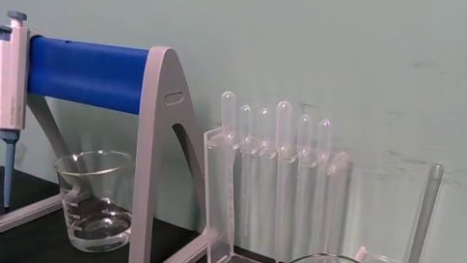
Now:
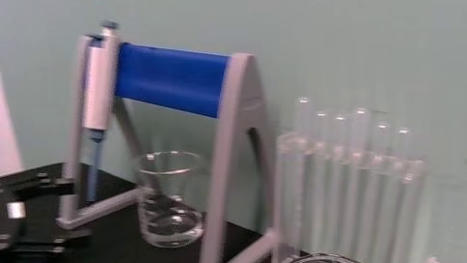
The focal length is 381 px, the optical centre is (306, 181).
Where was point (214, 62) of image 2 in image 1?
[135, 56]
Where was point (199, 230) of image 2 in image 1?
[130, 232]
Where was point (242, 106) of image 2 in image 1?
[164, 102]
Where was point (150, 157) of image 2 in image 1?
[74, 157]
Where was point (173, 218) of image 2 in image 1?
[104, 220]
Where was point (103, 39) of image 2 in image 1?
[11, 31]
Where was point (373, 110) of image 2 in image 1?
[301, 103]
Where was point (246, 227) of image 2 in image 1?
[184, 227]
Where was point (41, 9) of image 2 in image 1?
out of view
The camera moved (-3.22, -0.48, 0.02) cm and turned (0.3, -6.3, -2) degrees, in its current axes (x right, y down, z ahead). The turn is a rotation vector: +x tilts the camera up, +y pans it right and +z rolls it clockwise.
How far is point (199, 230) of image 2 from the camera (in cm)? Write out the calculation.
Match in image 1: (130, 232)
Lens distortion: small
With the camera's turn undone = (130, 232) rotated by (-0.3, 6.3, 2) degrees = (177, 227)
Parallax in x = 177 − 199 = -22 px
Pixels from centre = 177 − 306 = -129 px
Depth = (focal length × move right − pixels from centre × move ahead) ÷ parallax = (381 × (-3.22) − (-129) × 0.02) ÷ (-22) = (-1226.82 − (-2.58)) ÷ (-22) = -1224.24 ÷ (-22) = 55.6 cm
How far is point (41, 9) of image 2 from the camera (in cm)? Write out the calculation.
Match in image 1: out of view, so can't triangulate
Depth ≈ 71.8 cm
